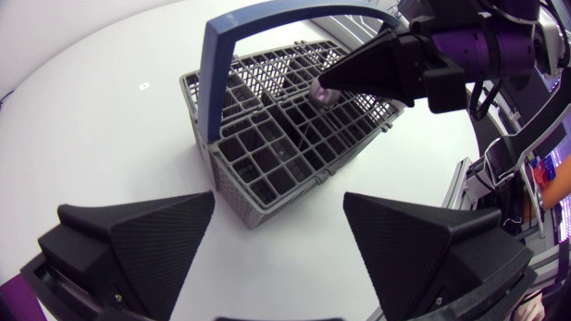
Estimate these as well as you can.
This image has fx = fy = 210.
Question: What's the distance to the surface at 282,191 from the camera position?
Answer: 0.153 m

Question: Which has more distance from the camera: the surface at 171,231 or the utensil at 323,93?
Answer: the utensil at 323,93

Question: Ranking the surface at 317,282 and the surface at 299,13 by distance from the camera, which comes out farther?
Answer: the surface at 317,282

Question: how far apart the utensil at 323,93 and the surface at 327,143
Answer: 0.045 m

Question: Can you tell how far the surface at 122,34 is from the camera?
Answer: 0.342 m

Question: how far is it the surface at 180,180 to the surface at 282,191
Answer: 0.160 m

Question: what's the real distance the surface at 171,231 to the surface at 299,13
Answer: 0.119 m

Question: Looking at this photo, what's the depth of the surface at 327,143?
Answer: 0.174 m

